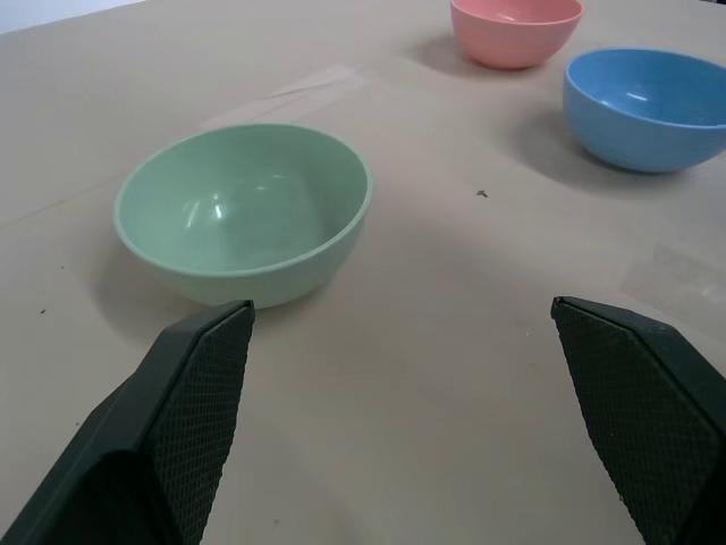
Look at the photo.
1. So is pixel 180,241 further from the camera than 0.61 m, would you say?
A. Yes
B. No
B
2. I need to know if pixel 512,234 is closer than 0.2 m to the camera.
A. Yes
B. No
B
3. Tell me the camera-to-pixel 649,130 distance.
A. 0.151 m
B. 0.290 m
B
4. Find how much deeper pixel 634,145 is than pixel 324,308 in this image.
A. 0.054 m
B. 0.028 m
A
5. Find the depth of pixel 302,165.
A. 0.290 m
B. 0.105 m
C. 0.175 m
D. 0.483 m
A
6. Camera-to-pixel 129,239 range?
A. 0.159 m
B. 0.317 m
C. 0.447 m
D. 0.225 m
D
